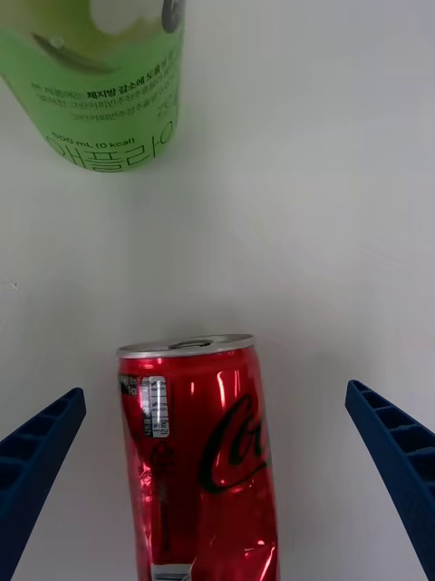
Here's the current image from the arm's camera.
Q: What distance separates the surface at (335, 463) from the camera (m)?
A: Around 0.168 m
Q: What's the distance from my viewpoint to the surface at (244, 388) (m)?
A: Around 0.112 m
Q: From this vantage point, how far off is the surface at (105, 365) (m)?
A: Around 0.156 m
